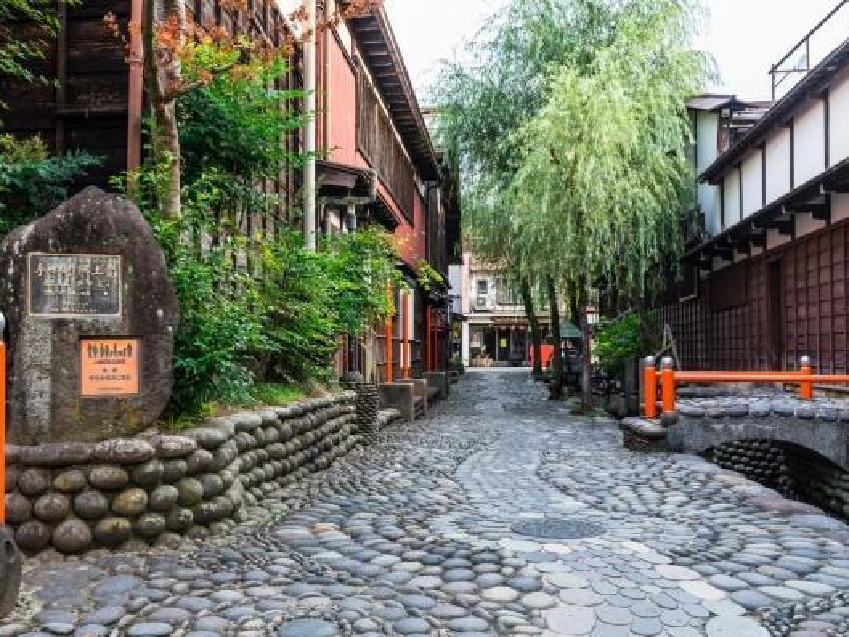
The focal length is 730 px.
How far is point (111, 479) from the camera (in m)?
4.824
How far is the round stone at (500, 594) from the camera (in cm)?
422.3
